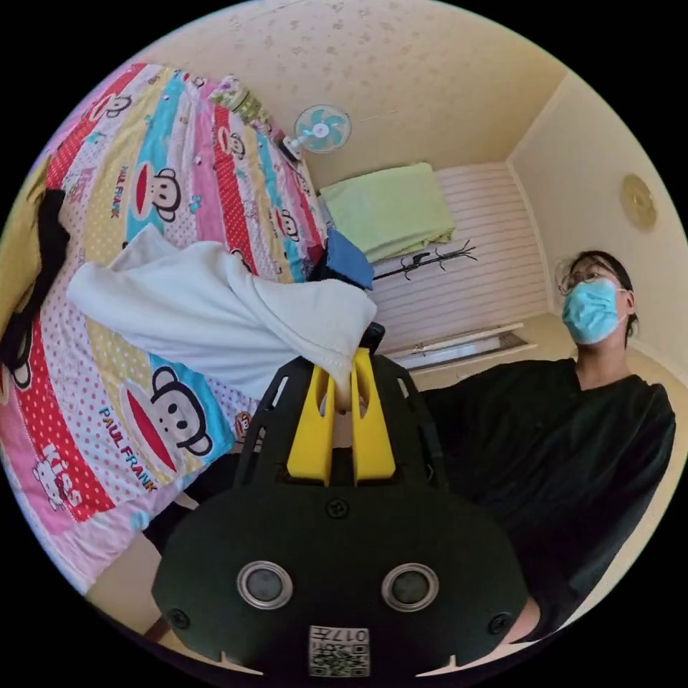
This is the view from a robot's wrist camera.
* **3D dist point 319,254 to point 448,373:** 165 cm
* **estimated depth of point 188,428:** 36 cm
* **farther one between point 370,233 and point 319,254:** Point 370,233
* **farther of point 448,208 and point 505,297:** Point 505,297
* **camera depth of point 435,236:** 209 cm
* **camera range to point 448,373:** 190 cm
